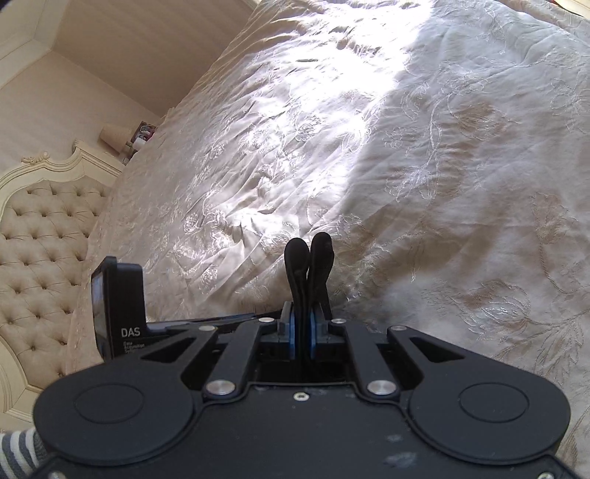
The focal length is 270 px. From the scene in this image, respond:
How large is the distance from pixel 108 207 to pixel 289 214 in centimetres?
131.7

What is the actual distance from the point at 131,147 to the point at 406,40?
2132 mm

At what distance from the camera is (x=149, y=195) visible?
93.6 cm

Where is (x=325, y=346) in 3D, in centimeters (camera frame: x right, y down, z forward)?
(0.8, 3.7, 9.2)

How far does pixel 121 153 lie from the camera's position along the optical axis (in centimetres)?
175.0

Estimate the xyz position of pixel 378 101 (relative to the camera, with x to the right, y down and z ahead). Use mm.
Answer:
(102, -191, 330)

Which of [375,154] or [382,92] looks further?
[382,92]

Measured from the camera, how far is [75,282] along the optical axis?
1060 millimetres

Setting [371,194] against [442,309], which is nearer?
[442,309]

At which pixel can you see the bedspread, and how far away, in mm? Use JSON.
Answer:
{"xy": [405, 147], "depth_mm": 271}

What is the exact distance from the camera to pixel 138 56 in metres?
1.64

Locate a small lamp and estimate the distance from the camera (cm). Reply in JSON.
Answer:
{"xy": [113, 136], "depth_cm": 161.8}

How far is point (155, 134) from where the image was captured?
1346mm

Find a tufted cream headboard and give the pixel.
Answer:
(41, 235)

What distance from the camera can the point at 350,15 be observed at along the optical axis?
53.3cm

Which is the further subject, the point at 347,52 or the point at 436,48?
the point at 347,52

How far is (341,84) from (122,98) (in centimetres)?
262.7

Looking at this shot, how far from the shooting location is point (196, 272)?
47.0 centimetres

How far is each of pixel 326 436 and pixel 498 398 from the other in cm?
4.0

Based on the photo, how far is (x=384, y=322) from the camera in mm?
225
